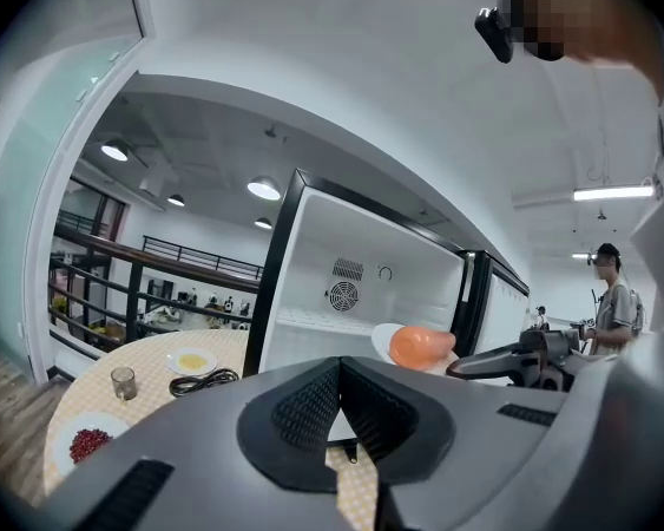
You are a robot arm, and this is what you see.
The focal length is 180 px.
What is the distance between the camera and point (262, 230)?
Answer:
4.80 metres.
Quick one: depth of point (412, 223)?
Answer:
0.27 metres.
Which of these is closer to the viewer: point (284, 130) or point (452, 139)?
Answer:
Point (452, 139).
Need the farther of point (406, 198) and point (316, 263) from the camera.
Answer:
Point (406, 198).
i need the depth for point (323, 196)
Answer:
0.22 metres.
